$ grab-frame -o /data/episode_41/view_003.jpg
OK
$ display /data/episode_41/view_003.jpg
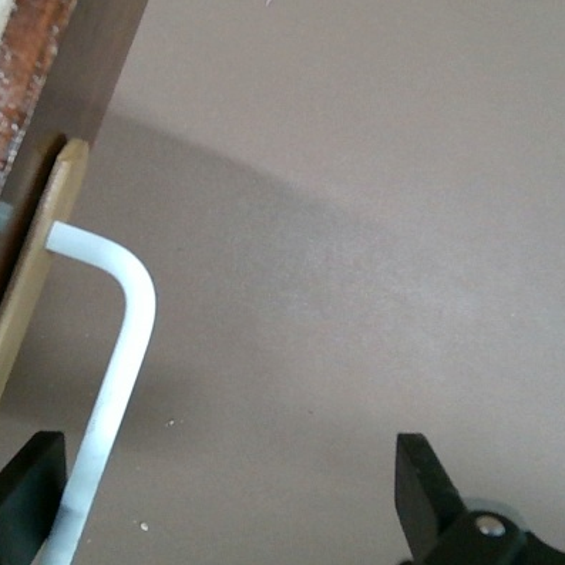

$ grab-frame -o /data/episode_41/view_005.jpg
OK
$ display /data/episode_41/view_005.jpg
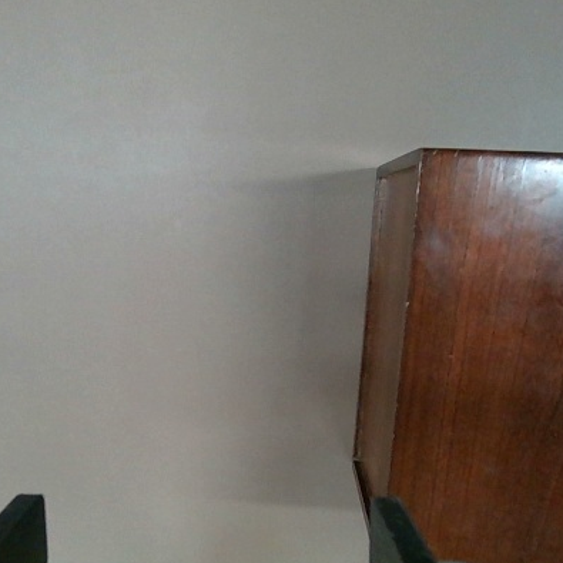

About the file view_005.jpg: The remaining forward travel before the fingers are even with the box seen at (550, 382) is 0.249m.
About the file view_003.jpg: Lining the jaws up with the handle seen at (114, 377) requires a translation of 0.027m to the left and 0.034m up.
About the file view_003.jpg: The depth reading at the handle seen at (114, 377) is 0.136m.
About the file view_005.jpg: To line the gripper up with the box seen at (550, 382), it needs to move 0.241m to the right.
